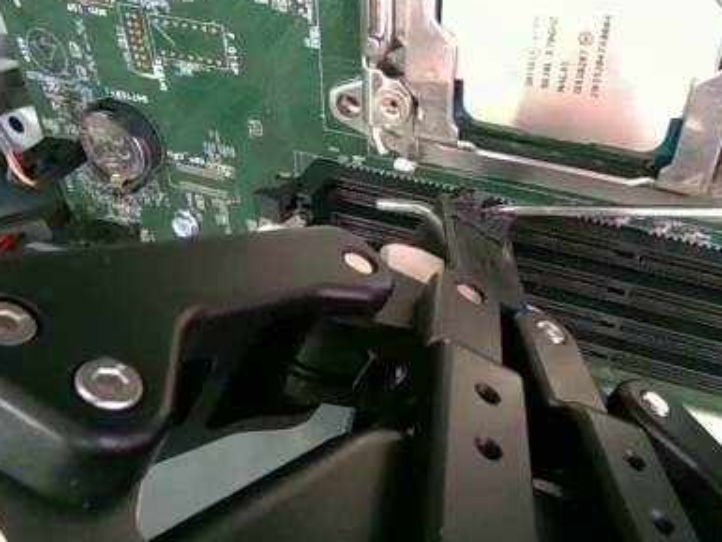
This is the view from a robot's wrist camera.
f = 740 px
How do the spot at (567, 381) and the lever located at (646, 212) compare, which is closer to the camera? spot at (567, 381)
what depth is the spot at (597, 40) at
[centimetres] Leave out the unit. 12
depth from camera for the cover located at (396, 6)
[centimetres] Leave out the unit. 14
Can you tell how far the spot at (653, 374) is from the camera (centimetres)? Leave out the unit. 17
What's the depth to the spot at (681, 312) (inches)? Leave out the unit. 6
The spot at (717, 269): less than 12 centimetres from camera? No
